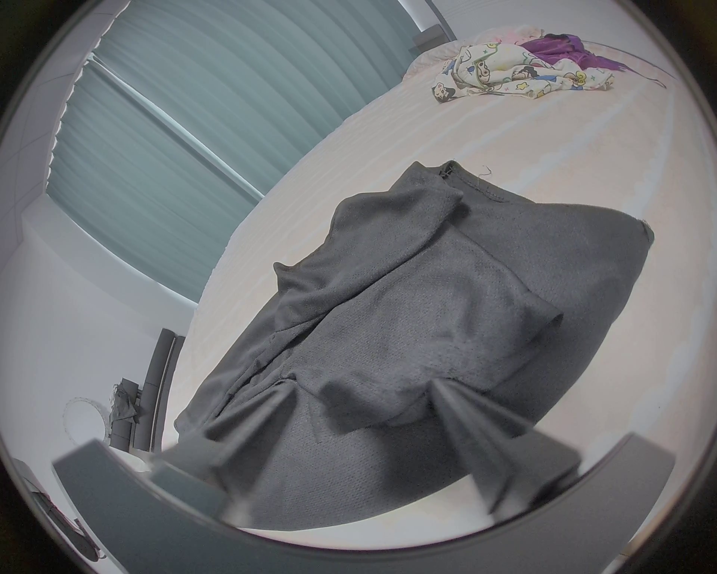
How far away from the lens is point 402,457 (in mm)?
72

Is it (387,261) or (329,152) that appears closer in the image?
(387,261)

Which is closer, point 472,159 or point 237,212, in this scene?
point 472,159

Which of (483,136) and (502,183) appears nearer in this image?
(502,183)

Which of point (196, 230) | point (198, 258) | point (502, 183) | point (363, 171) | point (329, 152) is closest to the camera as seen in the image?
point (502, 183)

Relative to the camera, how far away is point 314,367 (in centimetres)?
11.4

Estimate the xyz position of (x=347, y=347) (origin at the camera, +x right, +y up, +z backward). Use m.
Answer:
(-0.006, -0.035, -0.111)

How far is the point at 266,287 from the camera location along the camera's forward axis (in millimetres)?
283

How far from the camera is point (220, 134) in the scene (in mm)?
966

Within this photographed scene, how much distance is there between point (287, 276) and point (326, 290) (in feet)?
0.205

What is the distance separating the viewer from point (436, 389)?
7.5 cm

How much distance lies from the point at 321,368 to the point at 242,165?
1684 millimetres

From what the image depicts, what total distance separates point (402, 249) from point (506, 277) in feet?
0.202

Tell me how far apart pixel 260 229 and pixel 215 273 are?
494 millimetres

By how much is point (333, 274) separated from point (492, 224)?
12.3cm

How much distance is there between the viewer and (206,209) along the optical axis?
1.323 m

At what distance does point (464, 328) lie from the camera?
0.083 m

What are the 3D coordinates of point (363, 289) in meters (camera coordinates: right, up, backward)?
(0.003, -0.001, -0.130)

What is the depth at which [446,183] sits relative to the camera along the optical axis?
14.6 cm

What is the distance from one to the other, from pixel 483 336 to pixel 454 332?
0.54 inches

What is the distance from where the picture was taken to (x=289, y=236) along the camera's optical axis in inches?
13.11

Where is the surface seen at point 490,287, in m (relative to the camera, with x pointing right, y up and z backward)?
(0.065, 0.000, -0.084)

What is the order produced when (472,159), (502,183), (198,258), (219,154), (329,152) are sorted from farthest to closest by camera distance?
(198,258) → (219,154) → (329,152) → (472,159) → (502,183)
